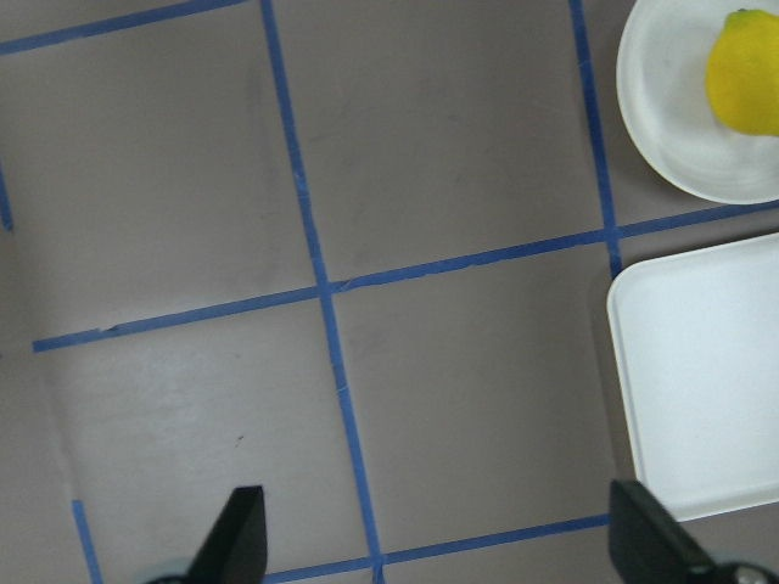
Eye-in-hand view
- the lemon at (745, 73) separation from fingertips (m): 0.38
